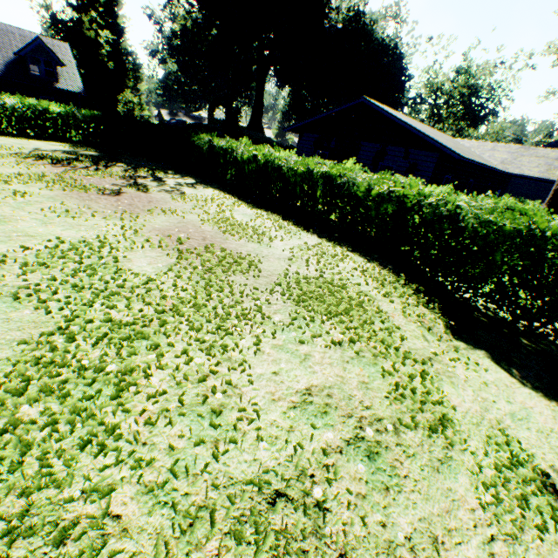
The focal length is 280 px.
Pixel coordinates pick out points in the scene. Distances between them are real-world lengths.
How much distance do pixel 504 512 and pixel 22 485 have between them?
5096 millimetres

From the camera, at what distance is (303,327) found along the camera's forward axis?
4.82 meters

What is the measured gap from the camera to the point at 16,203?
26.1 ft

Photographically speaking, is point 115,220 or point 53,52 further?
point 53,52

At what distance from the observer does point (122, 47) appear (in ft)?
174

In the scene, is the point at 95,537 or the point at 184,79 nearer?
the point at 95,537

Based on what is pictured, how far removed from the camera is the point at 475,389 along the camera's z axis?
5.12 m

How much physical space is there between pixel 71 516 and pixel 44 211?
850 cm

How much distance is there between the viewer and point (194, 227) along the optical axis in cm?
834

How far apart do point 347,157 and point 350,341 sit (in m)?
16.5

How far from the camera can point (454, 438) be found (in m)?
3.96

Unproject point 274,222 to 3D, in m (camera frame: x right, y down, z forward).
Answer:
(-0.18, -2.08, 10.34)

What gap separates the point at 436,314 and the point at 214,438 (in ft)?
20.1

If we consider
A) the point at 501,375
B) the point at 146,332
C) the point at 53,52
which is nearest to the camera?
the point at 146,332

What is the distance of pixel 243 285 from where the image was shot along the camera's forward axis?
222 inches

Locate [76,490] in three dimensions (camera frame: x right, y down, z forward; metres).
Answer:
(-1.62, 1.69, 2.23)

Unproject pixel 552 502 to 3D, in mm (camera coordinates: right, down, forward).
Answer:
(3613, 2956, 3688)

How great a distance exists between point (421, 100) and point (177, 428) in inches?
2603

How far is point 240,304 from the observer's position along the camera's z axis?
4941mm

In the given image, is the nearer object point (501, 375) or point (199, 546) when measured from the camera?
point (199, 546)

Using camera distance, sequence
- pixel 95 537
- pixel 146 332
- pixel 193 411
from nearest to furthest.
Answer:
pixel 95 537 < pixel 193 411 < pixel 146 332

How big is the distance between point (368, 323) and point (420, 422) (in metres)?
1.87

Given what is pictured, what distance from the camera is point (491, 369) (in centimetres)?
600
